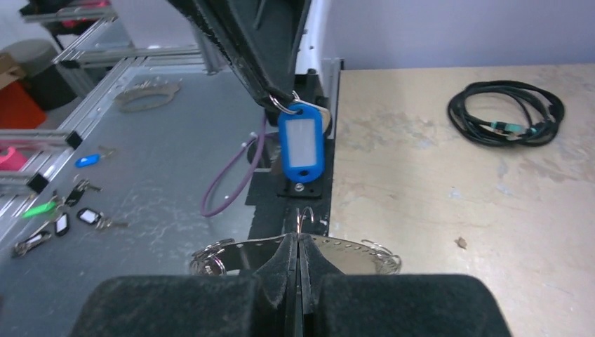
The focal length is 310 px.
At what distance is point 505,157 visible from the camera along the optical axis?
47.8cm

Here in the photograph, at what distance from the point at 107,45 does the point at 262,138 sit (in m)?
0.822

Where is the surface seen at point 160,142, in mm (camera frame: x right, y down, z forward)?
(-275, -56, 586)

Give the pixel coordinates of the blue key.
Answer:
(300, 149)

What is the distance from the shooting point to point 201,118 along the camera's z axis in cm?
62.3

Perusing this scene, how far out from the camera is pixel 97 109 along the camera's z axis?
67.9 centimetres

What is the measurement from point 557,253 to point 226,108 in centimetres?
59.2

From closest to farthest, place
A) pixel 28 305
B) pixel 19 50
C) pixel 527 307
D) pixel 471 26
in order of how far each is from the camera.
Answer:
pixel 527 307
pixel 28 305
pixel 471 26
pixel 19 50

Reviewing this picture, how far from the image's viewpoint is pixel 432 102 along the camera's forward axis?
582mm

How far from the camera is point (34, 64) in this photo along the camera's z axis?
205.4cm

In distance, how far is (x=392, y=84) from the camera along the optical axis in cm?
63.4

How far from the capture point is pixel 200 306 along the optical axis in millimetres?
32

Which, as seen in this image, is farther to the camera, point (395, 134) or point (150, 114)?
point (150, 114)

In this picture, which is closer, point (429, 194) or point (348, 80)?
point (429, 194)

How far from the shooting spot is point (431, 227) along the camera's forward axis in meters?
0.417

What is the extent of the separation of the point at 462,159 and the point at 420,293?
0.517 meters

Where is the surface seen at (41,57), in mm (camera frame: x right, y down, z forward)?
(-1803, -788, 2078)

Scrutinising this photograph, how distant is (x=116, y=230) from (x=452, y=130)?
1.886 ft
